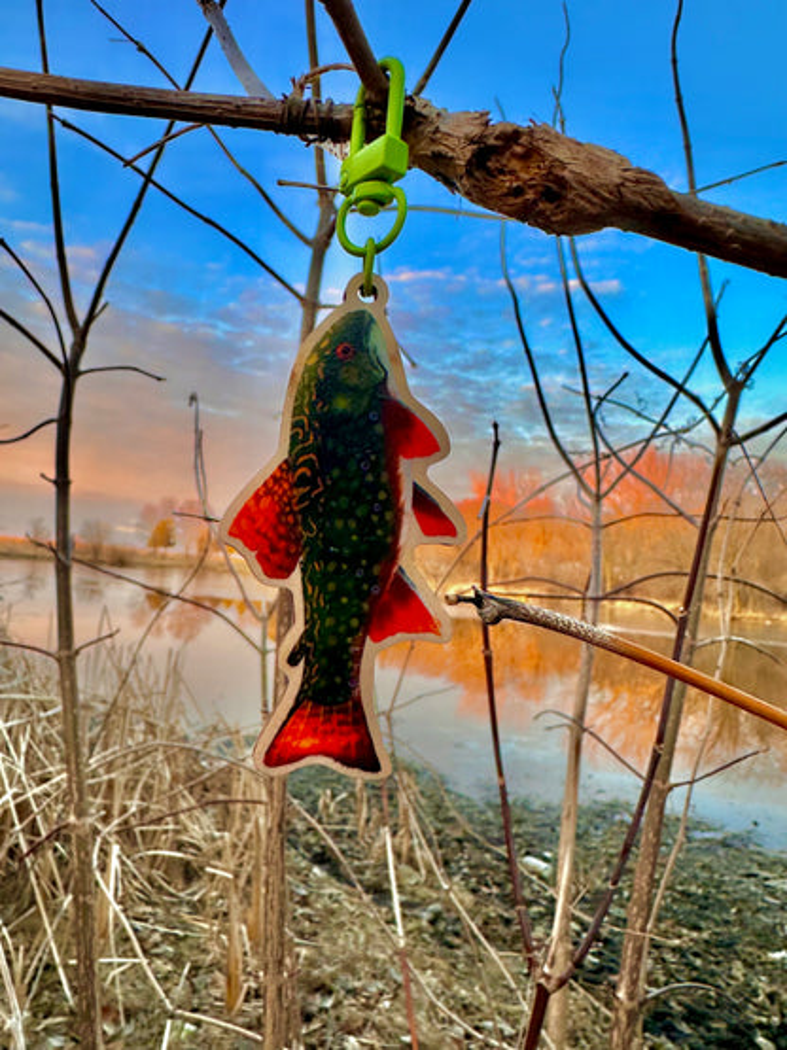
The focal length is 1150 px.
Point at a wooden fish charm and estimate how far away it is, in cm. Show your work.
Position in the image: (343, 534)
Opposite edges: (328, 761), (358, 277)
Span in pixels = sqrt((358 - 328)**2 + (761 - 277)**2) = 485 px
Physical span ~ 7.5 cm
Distance from the camera = focal length * physical span / span in pixels = 1150 * 7.5 / 485 = 17.8 cm
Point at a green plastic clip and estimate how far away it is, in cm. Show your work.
Position in the image: (375, 171)
Opposite edges: (364, 294), (390, 59)
Span in pixels = sqrt((390 - 364)**2 + (294 - 59)**2) = 236 px
Physical span ~ 3.7 cm
Distance from the camera = focal length * physical span / span in pixels = 1150 * 3.7 / 236 = 18.0 cm
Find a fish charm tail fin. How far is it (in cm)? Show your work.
Position in the image: (320, 738)
Opposite edges: (258, 740), (371, 735)
Span in pixels = sqrt((371 - 258)**2 + (740 - 735)**2) = 113 px
Physical span ~ 1.7 cm
Distance from the camera = focal length * physical span / span in pixels = 1150 * 1.7 / 113 = 17.3 cm
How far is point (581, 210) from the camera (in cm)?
18.9
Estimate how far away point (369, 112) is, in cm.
19.3
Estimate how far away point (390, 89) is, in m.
0.185
